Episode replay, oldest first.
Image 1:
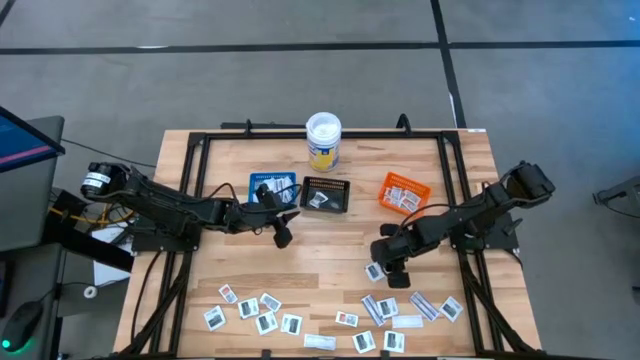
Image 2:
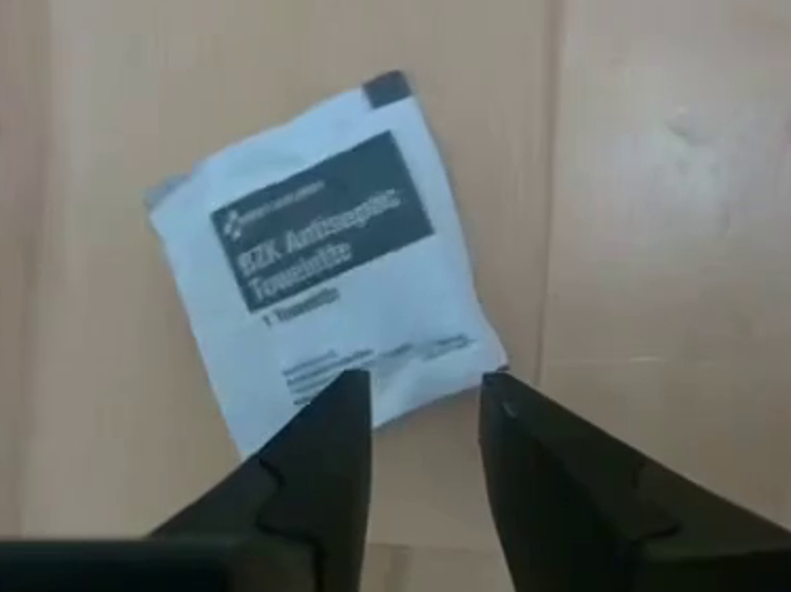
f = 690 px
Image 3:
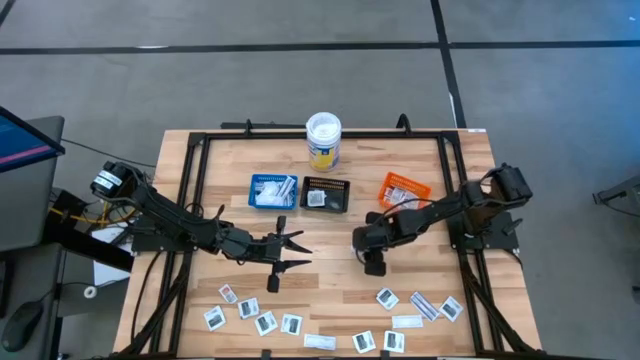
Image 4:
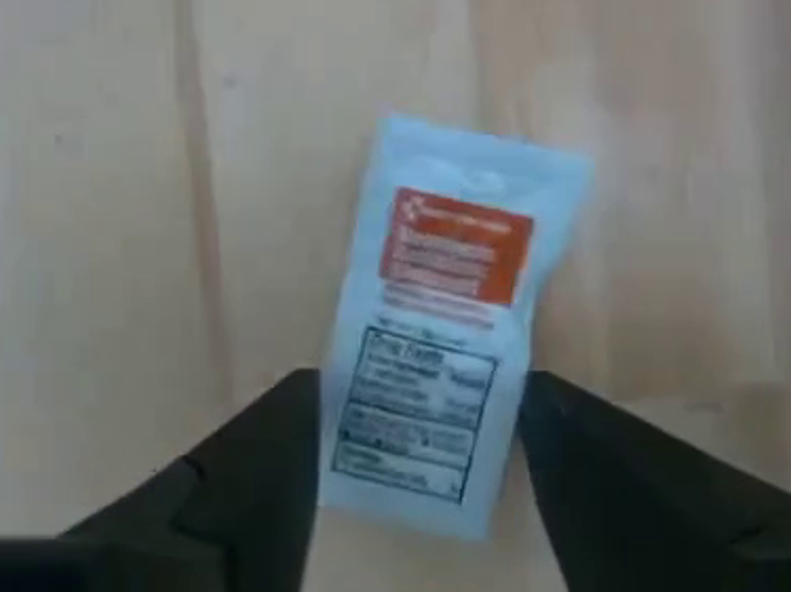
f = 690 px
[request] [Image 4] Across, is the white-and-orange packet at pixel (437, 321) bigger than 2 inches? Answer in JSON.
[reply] {"estimate": false}
